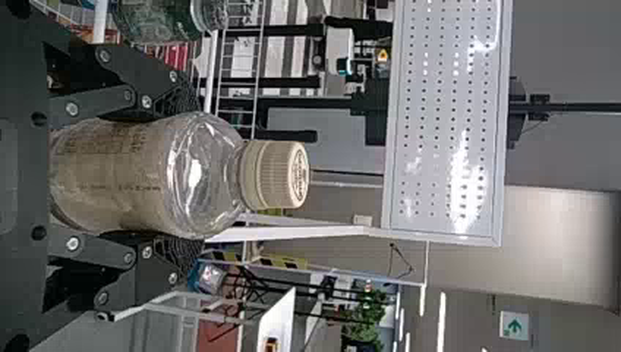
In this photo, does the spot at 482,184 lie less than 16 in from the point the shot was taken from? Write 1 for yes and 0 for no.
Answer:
0
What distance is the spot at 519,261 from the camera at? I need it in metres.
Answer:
1.960 m, roughly.
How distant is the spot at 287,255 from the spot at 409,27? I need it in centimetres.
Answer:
Around 191.5 cm.
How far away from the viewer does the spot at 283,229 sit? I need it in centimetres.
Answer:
About 40.7 cm from the camera.
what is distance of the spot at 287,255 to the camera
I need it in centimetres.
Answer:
It's roughly 224.3 cm from the lens.
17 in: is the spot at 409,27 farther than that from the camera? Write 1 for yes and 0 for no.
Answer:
1
